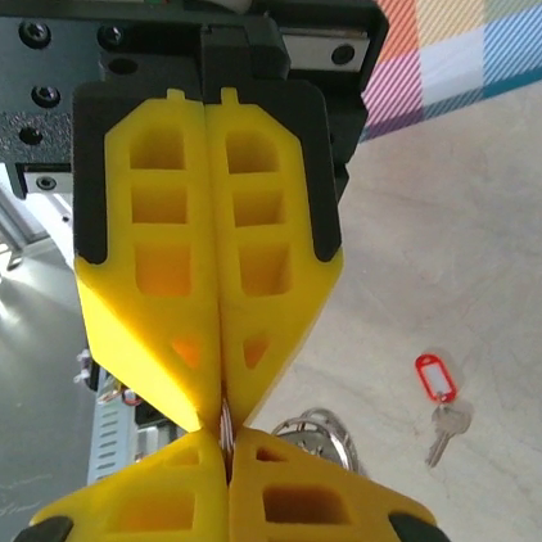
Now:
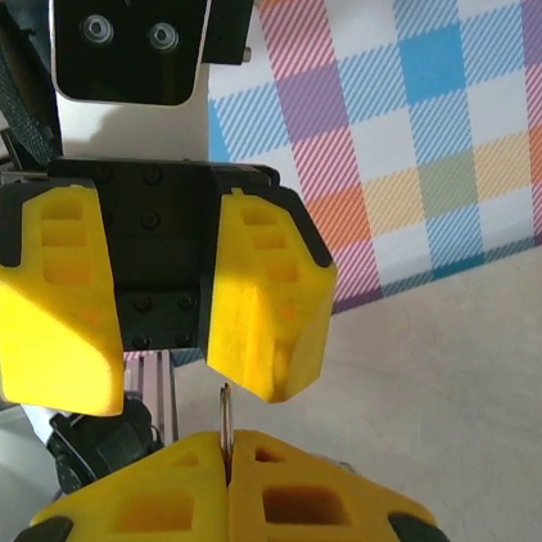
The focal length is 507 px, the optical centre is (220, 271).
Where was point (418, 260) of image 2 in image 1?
[468, 76]
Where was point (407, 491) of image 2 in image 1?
[436, 319]
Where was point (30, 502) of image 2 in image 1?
[72, 327]
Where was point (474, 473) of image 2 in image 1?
[506, 302]
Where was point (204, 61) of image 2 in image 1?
moved
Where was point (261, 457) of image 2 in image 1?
on the gripper
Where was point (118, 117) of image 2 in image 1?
out of view
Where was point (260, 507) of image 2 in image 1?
on the gripper
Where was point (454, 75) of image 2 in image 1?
out of view
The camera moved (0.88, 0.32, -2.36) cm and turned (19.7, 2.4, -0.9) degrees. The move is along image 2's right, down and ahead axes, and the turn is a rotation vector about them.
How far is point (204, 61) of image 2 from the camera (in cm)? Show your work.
Match in image 1: it moved, so can't triangulate
Estimated depth: about 15.4 cm
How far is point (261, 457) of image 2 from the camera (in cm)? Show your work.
Match in image 1: it moves with the camera, so can't triangulate
Estimated depth: about 8.1 cm
